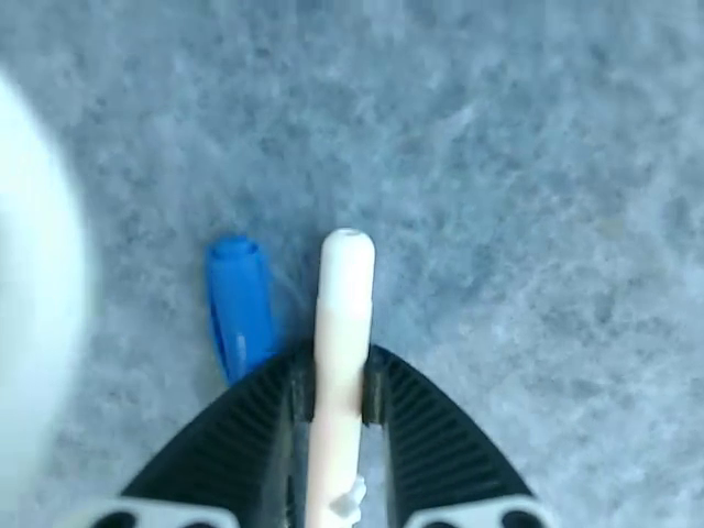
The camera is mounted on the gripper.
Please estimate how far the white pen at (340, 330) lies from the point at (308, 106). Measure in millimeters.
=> 47 millimeters
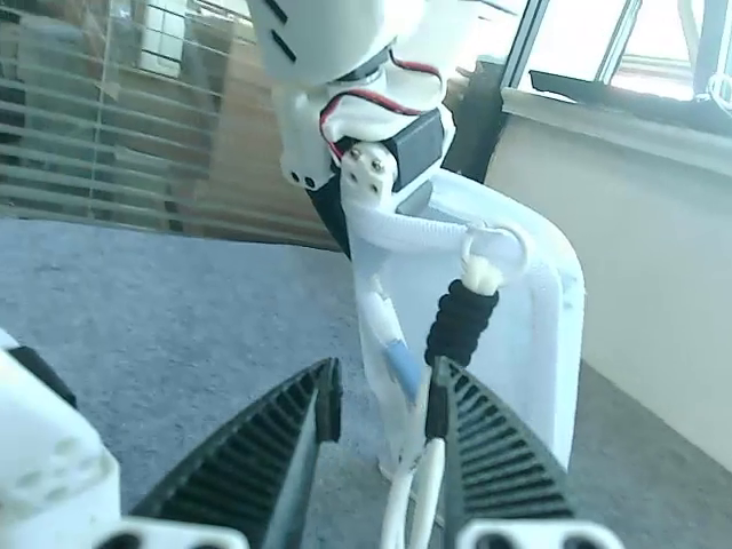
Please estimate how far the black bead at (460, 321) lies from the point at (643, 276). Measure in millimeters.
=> 460 millimeters
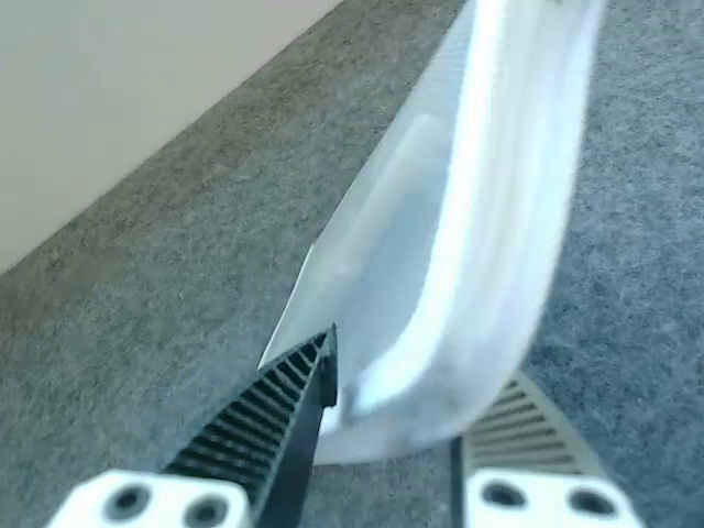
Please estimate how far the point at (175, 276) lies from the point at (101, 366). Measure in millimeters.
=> 77 millimeters
